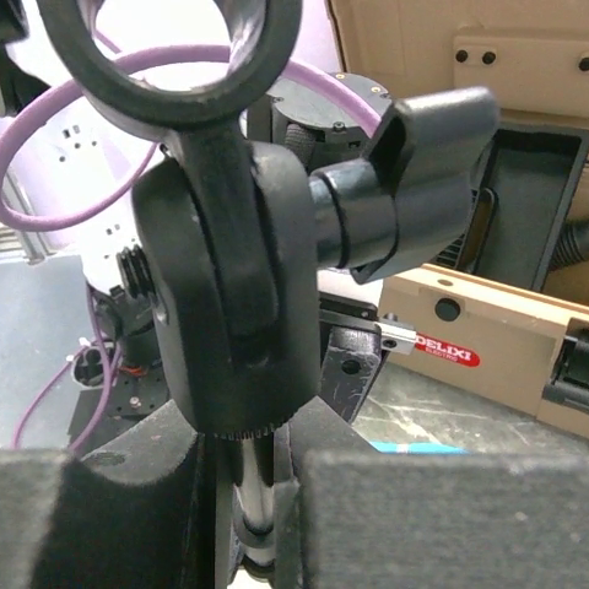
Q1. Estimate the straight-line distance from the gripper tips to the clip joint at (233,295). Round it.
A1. Looks like 0.08 meters.

